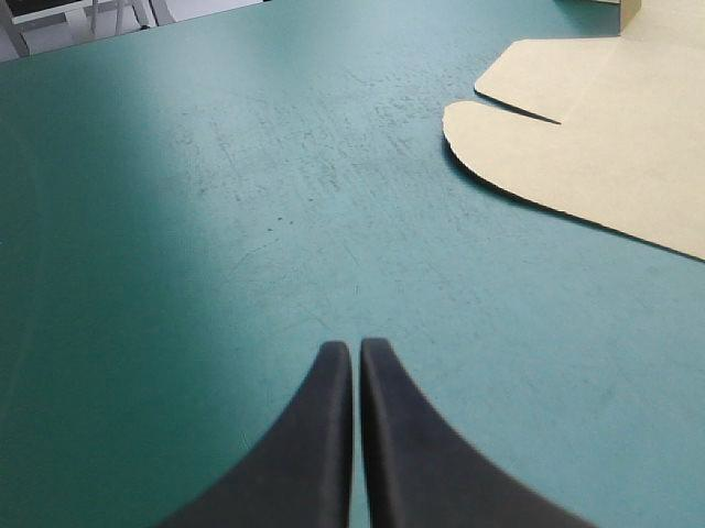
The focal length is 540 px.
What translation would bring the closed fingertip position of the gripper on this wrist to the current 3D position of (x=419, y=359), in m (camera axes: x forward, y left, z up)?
(0.194, -0.039, -0.039)

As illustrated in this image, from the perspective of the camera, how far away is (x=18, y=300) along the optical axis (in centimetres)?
37.4

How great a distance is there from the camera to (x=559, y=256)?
362mm

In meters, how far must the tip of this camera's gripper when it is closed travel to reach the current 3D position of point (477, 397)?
0.195

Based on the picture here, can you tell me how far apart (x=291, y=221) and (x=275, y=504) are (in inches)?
13.82

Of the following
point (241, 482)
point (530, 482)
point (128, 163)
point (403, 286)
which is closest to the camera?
point (241, 482)

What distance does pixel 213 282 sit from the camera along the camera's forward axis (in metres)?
0.371

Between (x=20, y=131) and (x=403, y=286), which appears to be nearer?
(x=403, y=286)

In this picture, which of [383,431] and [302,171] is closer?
[383,431]

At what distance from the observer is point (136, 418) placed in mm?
302

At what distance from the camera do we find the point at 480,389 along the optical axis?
29.8 centimetres

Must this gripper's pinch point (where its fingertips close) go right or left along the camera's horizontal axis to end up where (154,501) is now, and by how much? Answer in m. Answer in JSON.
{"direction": "left", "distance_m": 0.096}

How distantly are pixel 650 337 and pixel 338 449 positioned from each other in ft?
0.960

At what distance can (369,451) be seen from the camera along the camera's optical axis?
96 mm

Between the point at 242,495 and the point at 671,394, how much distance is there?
29.2cm

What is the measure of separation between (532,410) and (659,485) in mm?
63

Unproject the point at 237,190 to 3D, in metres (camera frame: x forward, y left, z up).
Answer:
(0.443, 0.090, 0.037)

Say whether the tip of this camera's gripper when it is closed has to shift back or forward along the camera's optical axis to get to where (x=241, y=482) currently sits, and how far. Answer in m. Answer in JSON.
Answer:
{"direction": "back", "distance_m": 0.052}

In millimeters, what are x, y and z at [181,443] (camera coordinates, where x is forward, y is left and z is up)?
(290, 88, -110)

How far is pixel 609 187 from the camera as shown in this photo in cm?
40.7

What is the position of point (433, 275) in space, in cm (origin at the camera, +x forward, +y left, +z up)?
(35.9, -5.6, -2.6)

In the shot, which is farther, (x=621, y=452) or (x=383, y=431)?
(x=621, y=452)

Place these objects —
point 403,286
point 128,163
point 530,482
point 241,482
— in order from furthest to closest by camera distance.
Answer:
point 128,163, point 403,286, point 530,482, point 241,482

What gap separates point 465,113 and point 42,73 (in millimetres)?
477

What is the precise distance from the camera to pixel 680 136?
1.457ft

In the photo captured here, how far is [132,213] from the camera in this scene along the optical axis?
16.98 inches

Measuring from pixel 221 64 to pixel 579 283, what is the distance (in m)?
0.447
